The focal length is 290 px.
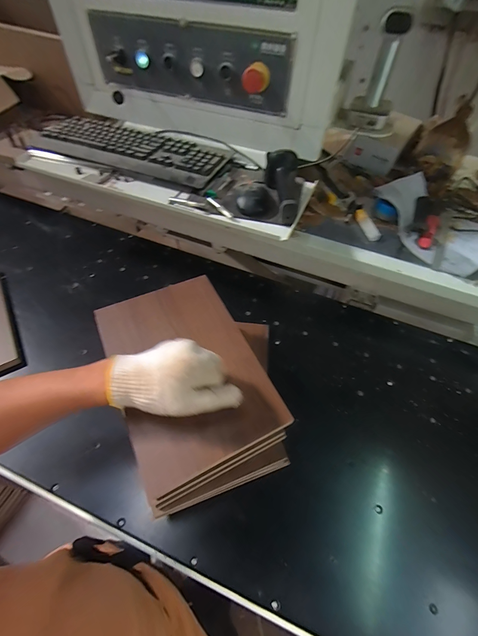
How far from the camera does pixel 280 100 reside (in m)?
0.572

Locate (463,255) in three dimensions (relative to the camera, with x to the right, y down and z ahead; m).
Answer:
(0.504, -0.140, 0.653)

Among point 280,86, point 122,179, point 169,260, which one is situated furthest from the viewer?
point 169,260

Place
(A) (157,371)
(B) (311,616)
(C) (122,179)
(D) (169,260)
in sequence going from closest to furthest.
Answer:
(A) (157,371)
(B) (311,616)
(C) (122,179)
(D) (169,260)

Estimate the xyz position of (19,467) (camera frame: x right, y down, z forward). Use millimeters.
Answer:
(-372, 252, 491)

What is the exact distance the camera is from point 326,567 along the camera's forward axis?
44.4 centimetres

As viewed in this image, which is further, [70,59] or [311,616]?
[70,59]

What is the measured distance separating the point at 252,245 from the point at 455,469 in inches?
35.76

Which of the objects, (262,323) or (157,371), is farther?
(262,323)

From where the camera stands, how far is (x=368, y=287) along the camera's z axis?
1.060m

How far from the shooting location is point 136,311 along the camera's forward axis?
487 mm

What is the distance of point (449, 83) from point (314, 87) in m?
1.950

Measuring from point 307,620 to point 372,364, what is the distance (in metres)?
0.442

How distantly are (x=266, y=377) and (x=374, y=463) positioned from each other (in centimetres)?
28.4

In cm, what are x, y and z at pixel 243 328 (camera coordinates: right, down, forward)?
(0.9, 2.2, 64.2)

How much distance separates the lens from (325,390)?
59.7 centimetres

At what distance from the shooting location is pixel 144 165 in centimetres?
62.7

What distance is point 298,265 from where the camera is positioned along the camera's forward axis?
119.0cm

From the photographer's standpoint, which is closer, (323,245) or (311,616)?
(311,616)

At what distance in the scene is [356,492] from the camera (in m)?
0.498

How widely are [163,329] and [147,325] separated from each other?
0.027 meters

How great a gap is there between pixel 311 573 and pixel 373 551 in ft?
0.337

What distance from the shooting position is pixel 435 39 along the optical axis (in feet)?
5.470
